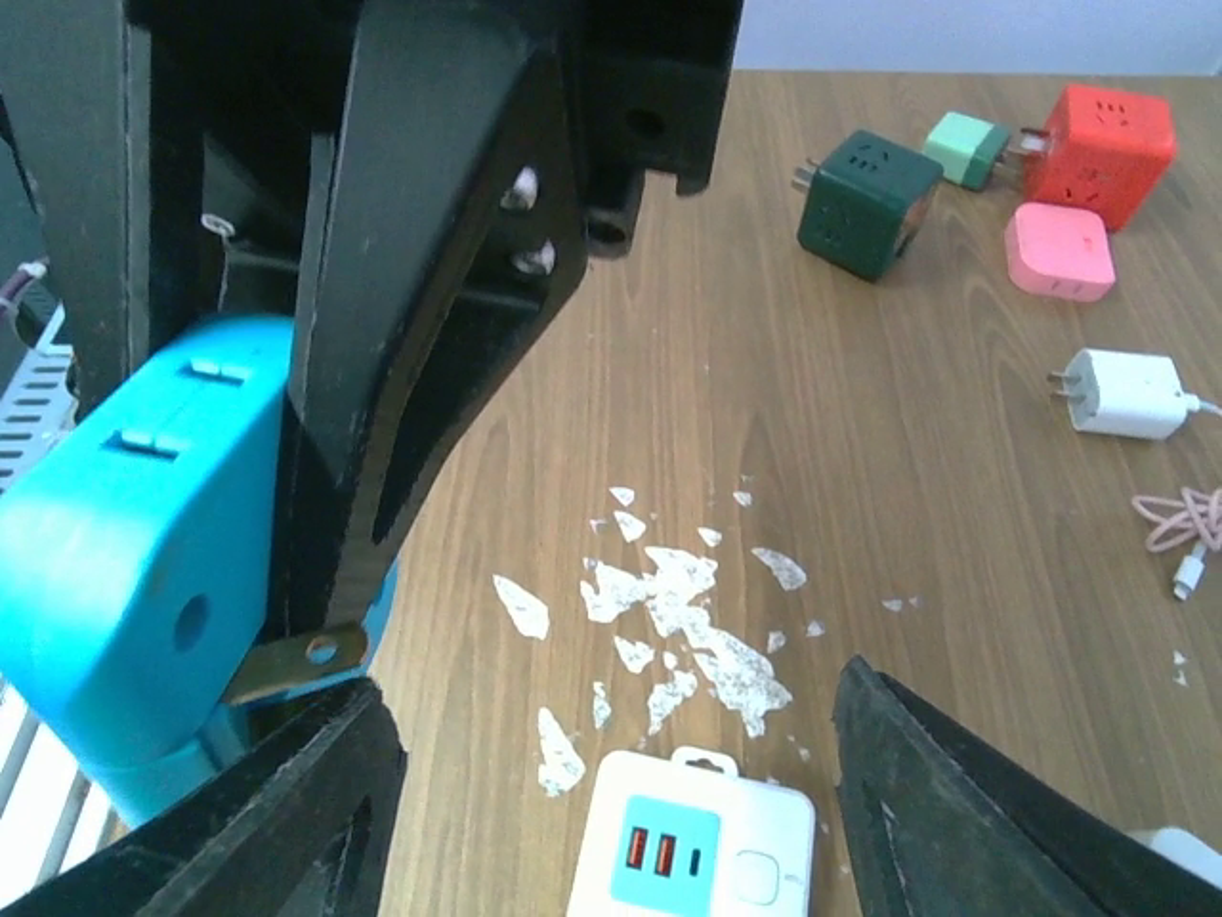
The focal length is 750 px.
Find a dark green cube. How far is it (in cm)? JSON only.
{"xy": [871, 190], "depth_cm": 40.6}
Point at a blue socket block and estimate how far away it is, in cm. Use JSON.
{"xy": [669, 864], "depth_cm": 25.5}
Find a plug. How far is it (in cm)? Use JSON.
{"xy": [1117, 392], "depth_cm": 37.0}
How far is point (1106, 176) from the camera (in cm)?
44.3
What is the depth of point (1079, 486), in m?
0.372
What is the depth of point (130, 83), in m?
0.079
